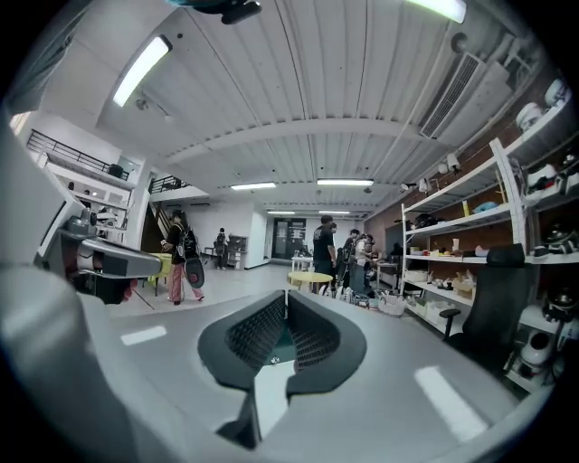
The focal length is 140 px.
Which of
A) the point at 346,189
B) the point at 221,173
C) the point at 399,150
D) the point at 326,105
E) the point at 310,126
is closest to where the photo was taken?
the point at 326,105

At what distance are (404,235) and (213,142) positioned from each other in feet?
12.946

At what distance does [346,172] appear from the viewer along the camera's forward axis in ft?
9.937

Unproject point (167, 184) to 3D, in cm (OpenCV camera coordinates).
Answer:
(-591.1, -199.7, 522.3)

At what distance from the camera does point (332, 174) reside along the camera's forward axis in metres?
3.203

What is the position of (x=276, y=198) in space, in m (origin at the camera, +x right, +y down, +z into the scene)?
(-0.500, -1.078, 5.290)

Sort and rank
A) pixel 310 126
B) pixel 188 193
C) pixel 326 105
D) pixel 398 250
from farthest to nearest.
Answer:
pixel 188 193, pixel 398 250, pixel 310 126, pixel 326 105

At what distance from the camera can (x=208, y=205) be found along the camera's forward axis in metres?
5.372

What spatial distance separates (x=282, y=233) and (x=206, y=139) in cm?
417.4

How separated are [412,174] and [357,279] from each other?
9.359 ft

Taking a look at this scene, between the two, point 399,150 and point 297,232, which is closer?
point 399,150

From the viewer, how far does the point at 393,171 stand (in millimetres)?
2640

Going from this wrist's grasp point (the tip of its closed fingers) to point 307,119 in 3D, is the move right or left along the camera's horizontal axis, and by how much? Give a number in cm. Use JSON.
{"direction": "right", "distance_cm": 27.1}

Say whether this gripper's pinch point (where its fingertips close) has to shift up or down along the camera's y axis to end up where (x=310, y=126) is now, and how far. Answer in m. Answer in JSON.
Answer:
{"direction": "up", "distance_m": 1.487}

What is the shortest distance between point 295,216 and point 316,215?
92.0 centimetres

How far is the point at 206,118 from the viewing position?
1620 millimetres

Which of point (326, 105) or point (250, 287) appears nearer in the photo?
point (326, 105)

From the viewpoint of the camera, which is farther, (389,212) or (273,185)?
(389,212)

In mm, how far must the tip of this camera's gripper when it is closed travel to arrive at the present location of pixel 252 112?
2325

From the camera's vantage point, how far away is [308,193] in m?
4.571

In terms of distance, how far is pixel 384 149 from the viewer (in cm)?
203.0

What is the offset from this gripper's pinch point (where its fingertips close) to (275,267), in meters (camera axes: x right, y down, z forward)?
(-0.590, 1.759, 5.710)

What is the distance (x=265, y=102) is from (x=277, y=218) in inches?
174.14

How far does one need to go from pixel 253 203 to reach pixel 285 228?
163.4 centimetres

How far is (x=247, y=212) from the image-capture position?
522.7 cm

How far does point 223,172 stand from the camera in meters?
3.354

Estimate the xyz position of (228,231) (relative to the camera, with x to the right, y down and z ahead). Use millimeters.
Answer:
(-2400, 241, 5144)
